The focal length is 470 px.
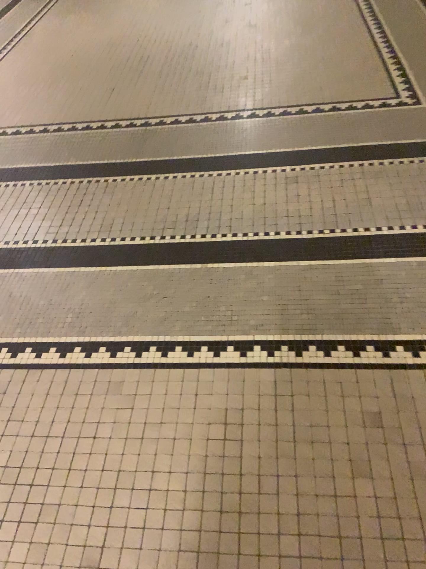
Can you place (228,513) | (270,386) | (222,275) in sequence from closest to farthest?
1. (228,513)
2. (270,386)
3. (222,275)

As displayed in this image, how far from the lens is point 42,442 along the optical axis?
127cm

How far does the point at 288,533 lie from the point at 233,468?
190mm

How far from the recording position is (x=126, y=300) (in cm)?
160

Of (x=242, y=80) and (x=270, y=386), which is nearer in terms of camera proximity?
(x=270, y=386)

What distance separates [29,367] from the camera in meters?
1.46

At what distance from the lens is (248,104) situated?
8.30 ft

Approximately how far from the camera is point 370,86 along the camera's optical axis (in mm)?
2504

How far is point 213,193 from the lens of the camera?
6.49ft

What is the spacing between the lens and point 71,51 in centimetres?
345

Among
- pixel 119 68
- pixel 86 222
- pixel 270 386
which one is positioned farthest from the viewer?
pixel 119 68

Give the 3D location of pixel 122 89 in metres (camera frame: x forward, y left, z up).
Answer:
(2.87, 0.55, 1.15)

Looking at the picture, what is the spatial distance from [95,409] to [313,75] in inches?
87.6

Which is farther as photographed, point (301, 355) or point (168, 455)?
point (301, 355)

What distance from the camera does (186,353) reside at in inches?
55.8

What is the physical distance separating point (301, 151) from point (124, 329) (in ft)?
3.90

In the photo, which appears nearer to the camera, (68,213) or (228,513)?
(228,513)

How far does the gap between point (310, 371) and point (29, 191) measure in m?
1.58

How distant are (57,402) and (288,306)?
75cm

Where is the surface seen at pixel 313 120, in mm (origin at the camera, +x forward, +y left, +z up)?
(2332, -499, 783)

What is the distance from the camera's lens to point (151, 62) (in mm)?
3148

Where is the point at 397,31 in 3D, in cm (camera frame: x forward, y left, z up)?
(297, -117, 156)

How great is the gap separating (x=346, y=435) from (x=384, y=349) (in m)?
0.29
